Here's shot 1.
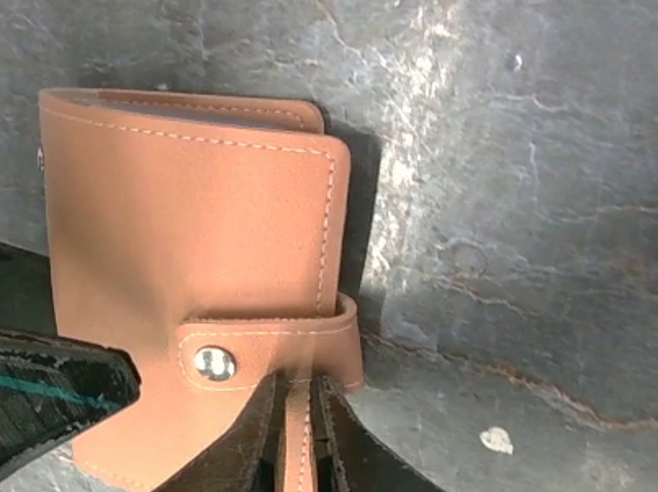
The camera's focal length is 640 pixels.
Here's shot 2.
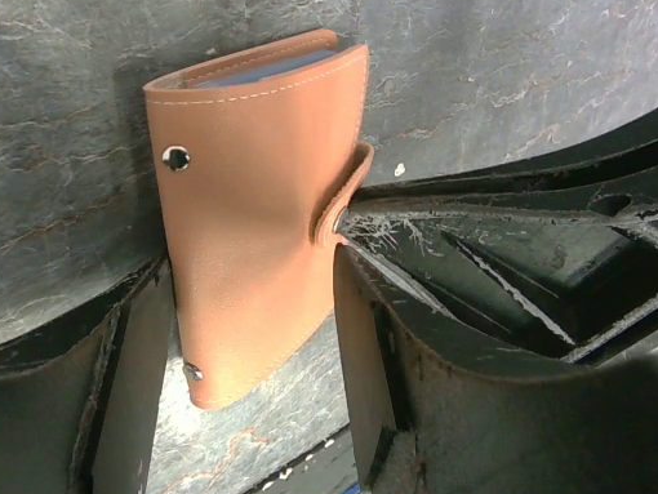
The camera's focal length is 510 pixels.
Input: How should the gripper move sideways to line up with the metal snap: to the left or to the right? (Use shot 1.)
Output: Left
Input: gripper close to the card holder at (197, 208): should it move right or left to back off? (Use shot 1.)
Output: Right
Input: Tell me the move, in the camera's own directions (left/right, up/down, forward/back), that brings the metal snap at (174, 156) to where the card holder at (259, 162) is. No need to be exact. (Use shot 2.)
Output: 2cm to the right, 0cm down and 1cm forward
